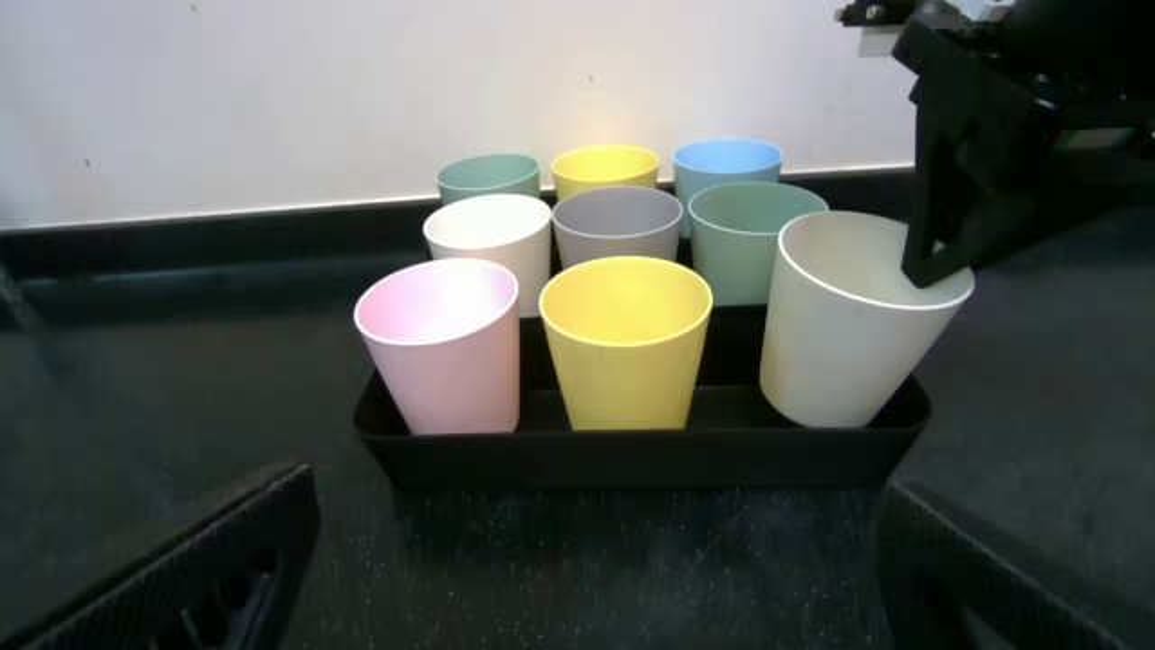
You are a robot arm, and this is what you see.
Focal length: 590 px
how wide is the yellow cup seen at (627,306), more than 15 cm?
No
how wide is the white cup seen at (856,324), more than 10 cm?
No
